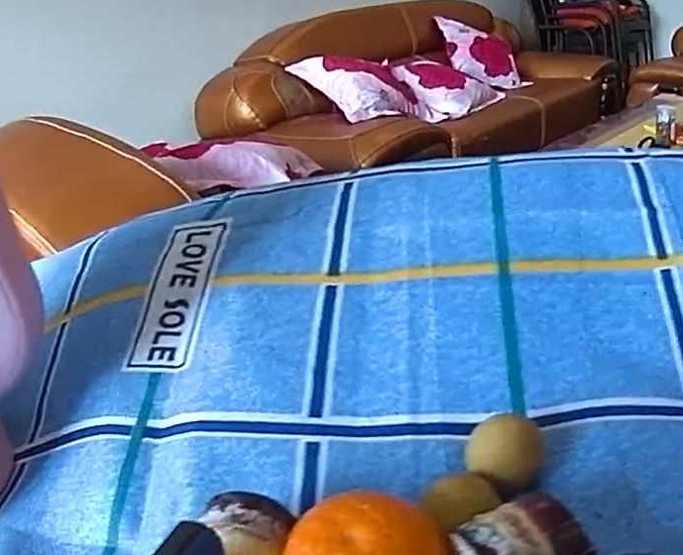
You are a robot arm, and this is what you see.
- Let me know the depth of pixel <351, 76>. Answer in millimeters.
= 2173
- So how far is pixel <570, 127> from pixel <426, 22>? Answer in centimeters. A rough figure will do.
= 91
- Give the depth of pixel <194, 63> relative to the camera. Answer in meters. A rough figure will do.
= 2.36
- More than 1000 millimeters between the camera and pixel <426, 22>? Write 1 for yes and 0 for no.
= 1
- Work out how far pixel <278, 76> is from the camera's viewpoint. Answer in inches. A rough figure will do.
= 89
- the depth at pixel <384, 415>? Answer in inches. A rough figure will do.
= 9
